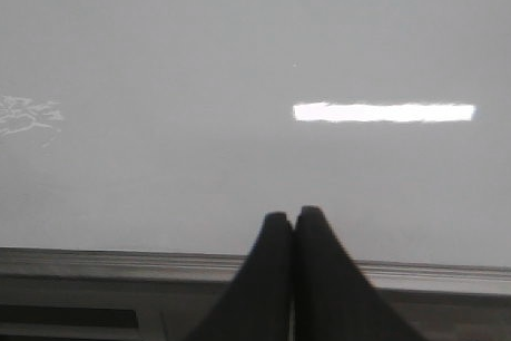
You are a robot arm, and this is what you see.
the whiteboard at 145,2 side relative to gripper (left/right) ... Left
